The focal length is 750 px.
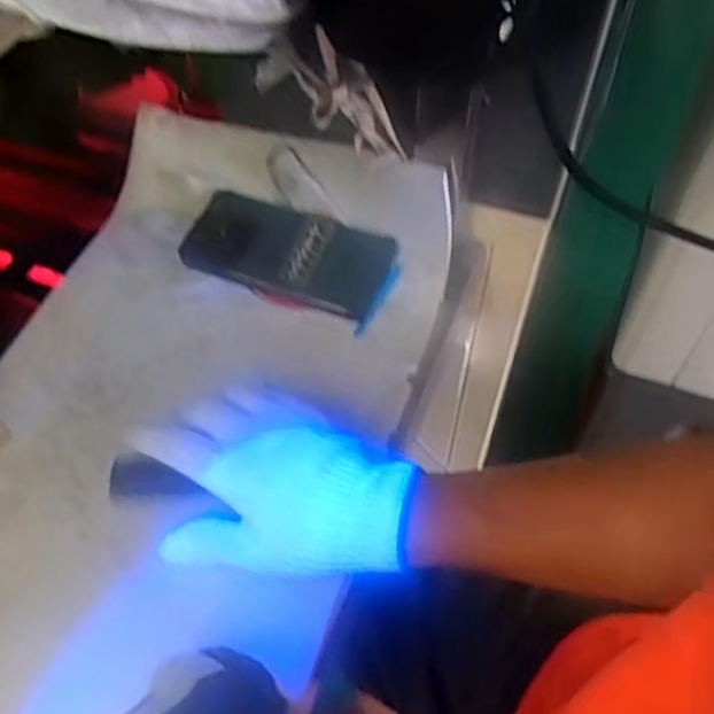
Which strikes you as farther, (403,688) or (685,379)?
(685,379)

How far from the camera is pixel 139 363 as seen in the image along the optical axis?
56.2cm

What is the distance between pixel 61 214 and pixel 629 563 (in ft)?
2.005

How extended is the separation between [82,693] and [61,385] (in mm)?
216

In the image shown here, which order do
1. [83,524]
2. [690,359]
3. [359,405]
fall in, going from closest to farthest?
[83,524], [359,405], [690,359]

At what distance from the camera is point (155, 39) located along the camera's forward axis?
371 mm

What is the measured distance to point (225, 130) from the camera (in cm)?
63.9

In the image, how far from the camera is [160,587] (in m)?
0.465

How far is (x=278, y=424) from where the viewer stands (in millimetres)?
457

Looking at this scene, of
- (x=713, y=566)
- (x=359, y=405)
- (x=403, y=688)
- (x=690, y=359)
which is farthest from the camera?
(x=690, y=359)

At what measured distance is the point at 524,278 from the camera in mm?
667

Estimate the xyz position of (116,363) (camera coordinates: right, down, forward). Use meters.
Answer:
(-0.181, 0.005, 0.561)

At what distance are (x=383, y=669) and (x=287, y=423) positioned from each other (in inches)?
11.85

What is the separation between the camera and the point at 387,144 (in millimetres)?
550

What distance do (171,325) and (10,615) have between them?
231 mm

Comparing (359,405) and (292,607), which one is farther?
(359,405)

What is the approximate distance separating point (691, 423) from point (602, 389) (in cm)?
10.9

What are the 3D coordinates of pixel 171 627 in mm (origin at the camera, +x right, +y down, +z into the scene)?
(-113, 165, 456)

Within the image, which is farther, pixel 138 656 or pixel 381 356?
pixel 381 356

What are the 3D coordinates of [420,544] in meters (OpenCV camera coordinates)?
(0.037, 0.110, 0.436)

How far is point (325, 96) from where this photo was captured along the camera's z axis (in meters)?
0.490

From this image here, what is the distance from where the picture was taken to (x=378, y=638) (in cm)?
65.1

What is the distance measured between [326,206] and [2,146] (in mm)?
369
